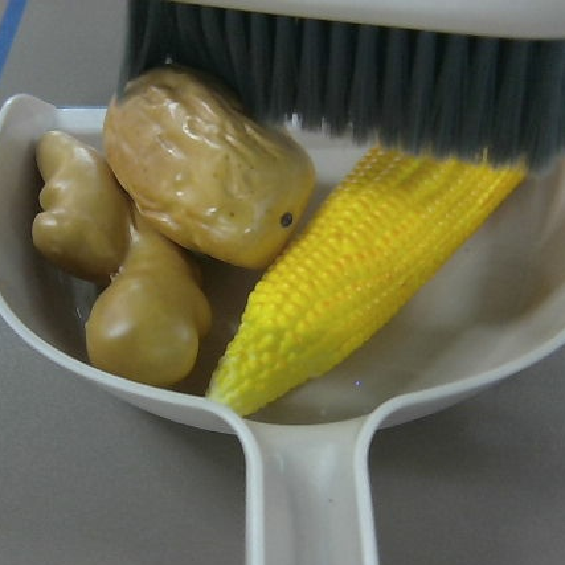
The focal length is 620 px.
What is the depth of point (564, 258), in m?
0.218
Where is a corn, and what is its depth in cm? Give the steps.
Position in the image: (402, 212)
Endpoints: (306, 228), (396, 312)
Size in the image = √((396 − 306)² + (312 − 228)²) = 123 px
True size ≈ 4.3 cm
Depth = focal length × true size / size in the image = 620 × 4.3 / 123 = 21.7 cm
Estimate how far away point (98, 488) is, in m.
0.230
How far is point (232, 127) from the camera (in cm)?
19.7
